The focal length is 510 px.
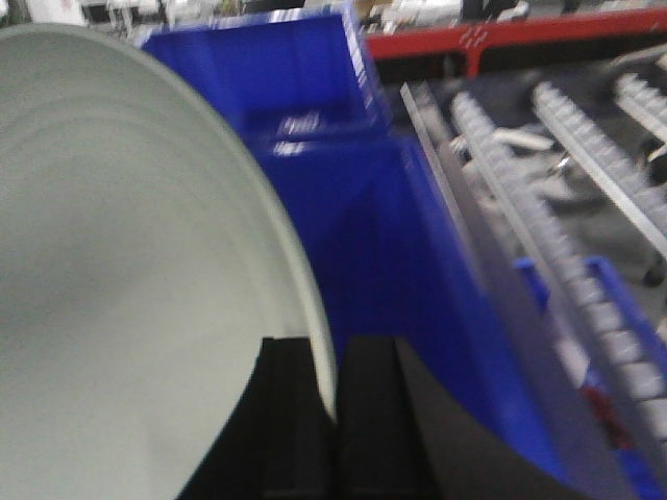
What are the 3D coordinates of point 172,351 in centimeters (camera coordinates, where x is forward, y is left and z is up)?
(18.7, 5.8, -4.3)

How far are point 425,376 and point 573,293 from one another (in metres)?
0.531

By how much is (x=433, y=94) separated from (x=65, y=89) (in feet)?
3.217

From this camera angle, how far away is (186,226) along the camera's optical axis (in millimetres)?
179

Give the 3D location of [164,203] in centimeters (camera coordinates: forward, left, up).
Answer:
(18.2, 5.9, 1.0)

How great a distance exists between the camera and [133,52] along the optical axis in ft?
0.481

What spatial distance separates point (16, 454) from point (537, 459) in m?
0.215

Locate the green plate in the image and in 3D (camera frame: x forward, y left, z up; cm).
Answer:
(124, 291), at (19.4, 7.8, -2.2)

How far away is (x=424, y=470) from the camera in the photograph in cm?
7.3

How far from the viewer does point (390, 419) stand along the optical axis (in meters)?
0.091

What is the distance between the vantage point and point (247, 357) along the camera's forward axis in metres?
0.171

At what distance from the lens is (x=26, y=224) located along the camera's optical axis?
195mm

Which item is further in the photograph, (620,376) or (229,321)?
(620,376)

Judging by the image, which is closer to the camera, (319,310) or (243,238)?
(319,310)

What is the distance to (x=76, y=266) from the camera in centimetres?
19.8

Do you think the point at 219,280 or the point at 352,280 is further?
the point at 352,280

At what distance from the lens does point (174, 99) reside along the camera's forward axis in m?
0.147
